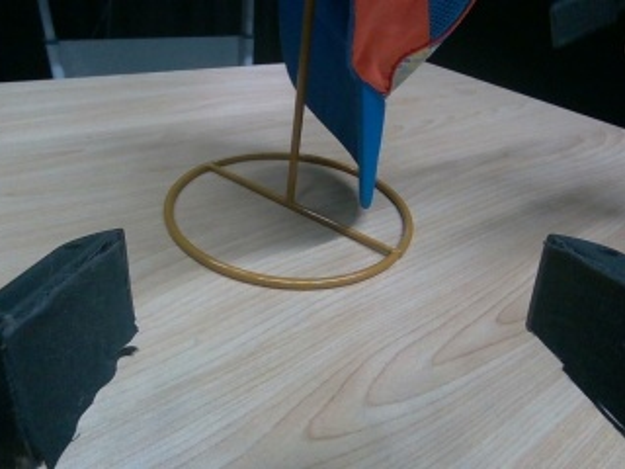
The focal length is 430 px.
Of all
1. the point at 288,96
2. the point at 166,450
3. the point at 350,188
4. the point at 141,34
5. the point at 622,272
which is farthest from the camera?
the point at 141,34

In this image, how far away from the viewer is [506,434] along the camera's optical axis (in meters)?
0.165

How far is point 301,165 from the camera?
0.338 m

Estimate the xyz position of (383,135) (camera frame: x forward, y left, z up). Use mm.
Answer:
(414, -68, 95)

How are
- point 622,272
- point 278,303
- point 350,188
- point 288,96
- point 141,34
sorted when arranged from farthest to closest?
point 141,34 > point 288,96 > point 350,188 > point 278,303 > point 622,272

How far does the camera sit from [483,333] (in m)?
0.208

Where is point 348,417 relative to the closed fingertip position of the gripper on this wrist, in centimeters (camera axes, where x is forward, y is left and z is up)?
(4.9, -1.0, -6.2)

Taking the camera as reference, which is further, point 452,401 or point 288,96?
point 288,96

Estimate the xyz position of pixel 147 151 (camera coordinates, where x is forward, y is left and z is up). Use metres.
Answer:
(0.331, 0.132, 0.066)

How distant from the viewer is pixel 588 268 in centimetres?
7.6

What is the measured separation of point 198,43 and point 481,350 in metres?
1.832

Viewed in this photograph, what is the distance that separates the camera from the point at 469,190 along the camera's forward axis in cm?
33.8

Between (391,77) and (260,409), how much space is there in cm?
15.4

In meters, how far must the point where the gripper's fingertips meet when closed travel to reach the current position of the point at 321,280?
0.108

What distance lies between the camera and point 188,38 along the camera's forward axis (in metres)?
1.711

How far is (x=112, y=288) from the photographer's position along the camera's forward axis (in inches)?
3.23

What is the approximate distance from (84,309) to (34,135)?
33.4 cm

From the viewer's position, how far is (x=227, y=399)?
0.532 feet

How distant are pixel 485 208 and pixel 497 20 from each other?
4.562 ft

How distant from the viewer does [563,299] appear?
0.082 meters

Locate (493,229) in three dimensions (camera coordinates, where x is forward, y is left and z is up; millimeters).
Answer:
(291, -121, 3)

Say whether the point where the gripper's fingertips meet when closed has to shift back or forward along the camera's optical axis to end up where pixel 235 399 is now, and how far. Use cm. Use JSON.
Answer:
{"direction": "forward", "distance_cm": 4.9}

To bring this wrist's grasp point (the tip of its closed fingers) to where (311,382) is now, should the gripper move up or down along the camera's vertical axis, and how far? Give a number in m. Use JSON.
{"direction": "down", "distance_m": 0.053}

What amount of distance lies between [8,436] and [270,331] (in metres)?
0.138

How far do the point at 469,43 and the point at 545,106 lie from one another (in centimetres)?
109.7

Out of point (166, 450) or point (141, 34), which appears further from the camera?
point (141, 34)

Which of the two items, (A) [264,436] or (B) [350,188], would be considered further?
(B) [350,188]
